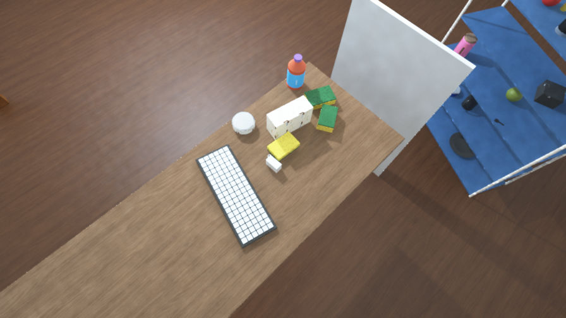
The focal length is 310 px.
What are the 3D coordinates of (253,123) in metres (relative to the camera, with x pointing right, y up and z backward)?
(-0.110, 0.133, -1.147)

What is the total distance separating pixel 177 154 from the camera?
197.9 cm

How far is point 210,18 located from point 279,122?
1847mm

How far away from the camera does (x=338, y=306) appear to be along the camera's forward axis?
64.83 inches

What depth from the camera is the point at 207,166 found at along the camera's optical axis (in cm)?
108.7

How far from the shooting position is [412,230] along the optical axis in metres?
1.839

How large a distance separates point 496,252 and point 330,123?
143.5 cm

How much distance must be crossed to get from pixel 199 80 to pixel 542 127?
6.941ft

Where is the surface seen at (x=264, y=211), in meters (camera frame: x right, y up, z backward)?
(-0.060, -0.176, -1.027)

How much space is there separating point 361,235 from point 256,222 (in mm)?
1003

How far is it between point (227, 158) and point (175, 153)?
1.010m

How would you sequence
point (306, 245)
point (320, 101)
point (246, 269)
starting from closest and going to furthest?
point (246, 269), point (320, 101), point (306, 245)

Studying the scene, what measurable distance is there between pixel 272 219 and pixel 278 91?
1.747ft

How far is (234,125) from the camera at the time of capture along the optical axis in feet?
3.734

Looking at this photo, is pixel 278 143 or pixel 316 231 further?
pixel 316 231

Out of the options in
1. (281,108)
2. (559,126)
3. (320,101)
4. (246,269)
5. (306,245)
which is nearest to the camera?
(246,269)

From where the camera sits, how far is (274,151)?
1110mm

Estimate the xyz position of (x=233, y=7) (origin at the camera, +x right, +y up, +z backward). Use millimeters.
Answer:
(-414, 1265, -2569)

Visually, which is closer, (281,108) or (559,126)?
(281,108)

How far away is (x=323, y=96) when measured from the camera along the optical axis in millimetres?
1213

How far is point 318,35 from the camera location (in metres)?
2.482

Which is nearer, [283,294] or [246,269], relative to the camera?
[246,269]

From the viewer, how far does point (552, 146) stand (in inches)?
62.49
